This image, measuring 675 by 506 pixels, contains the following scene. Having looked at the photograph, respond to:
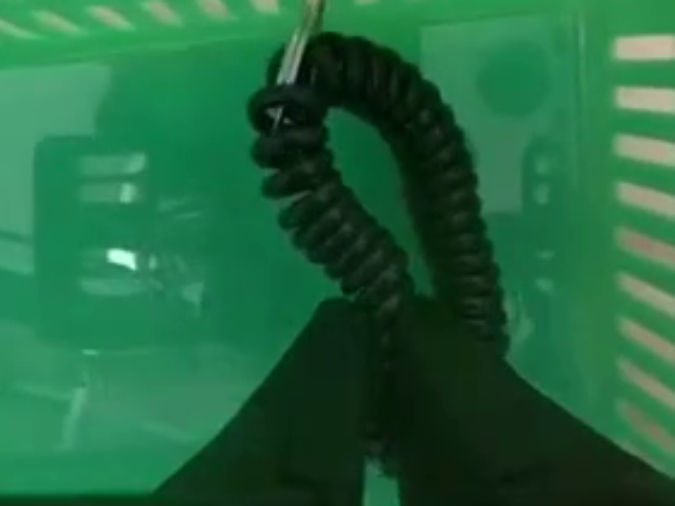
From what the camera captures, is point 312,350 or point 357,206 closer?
point 312,350

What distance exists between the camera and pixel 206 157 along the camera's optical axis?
125 millimetres

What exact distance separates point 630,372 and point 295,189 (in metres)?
0.06

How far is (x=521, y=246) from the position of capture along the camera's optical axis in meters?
0.13

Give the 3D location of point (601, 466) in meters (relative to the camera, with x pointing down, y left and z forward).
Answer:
(0.017, -0.021, 0.065)

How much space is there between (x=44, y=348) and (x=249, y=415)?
75 mm

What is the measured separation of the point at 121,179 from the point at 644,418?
0.09 metres

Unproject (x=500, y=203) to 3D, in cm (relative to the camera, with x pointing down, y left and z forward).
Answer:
(-0.8, -2.6, 12.6)

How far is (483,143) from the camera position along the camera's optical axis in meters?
0.12

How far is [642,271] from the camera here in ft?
0.39

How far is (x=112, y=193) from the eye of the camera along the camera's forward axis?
0.13 metres

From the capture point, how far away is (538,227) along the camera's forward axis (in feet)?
0.42

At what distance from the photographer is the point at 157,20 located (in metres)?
0.11

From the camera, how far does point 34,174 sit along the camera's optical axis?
0.410 feet

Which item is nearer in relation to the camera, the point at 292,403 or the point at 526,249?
the point at 292,403

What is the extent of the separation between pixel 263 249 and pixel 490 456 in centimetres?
7.0

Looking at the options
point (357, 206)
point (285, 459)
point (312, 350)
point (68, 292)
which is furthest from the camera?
point (68, 292)

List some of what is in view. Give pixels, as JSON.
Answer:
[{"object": "black spring keychain", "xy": [353, 184]}]
